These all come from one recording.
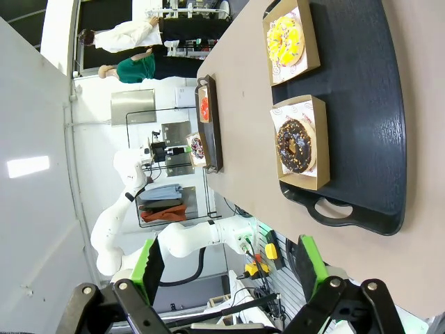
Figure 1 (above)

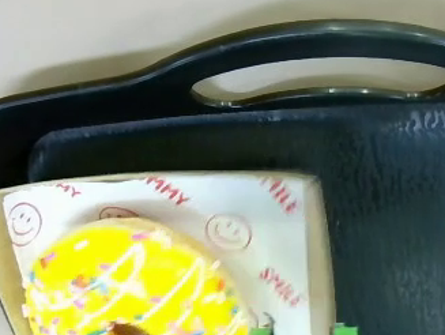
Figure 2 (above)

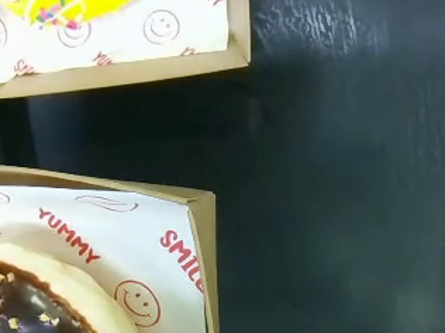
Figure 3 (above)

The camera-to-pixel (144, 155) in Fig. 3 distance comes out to twenty-seven centimetres.
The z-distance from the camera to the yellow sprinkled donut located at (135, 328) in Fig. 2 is seventeen centimetres.
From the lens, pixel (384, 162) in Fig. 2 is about seventeen centimetres away.
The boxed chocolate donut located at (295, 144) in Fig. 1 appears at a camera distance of forty centimetres.
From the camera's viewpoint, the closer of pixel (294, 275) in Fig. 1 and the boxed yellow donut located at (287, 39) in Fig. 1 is the boxed yellow donut located at (287, 39) in Fig. 1.
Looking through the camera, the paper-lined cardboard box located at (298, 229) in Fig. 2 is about sixteen centimetres away.
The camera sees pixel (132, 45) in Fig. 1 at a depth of two hundred five centimetres.
